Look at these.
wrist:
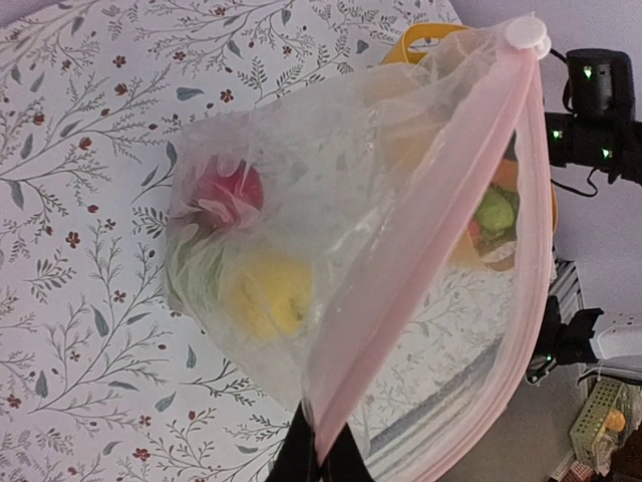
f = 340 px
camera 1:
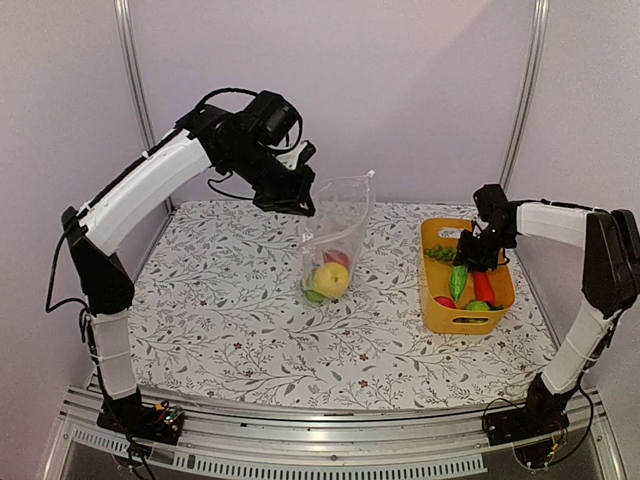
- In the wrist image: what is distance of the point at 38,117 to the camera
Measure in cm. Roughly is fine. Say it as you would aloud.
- twenty-eight centimetres
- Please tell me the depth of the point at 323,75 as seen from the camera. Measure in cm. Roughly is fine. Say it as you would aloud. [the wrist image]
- forty-two centimetres
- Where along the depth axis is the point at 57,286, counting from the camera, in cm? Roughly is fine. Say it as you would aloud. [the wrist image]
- twenty-nine centimetres
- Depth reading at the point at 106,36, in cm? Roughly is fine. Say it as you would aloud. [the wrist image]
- thirty-two centimetres
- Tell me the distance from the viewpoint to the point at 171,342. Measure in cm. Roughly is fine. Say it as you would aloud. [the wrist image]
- thirty-three centimetres
